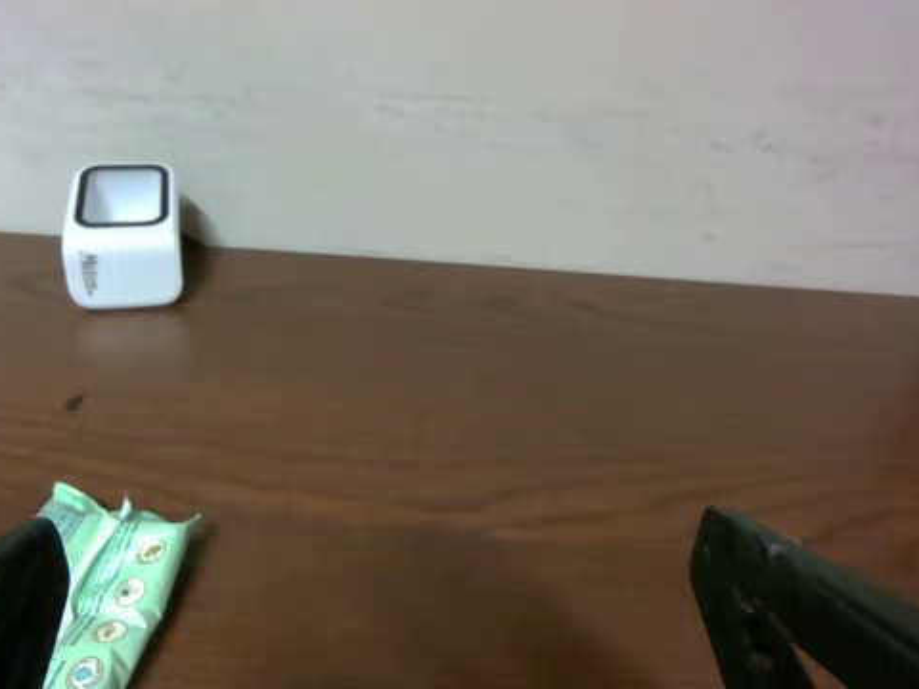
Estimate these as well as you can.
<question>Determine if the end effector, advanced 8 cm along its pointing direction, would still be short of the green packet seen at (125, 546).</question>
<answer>yes</answer>
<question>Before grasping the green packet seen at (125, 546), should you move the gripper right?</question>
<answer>no</answer>
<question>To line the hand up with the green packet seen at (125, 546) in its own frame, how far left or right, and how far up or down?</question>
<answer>10.6 cm left / 12.1 cm down</answer>
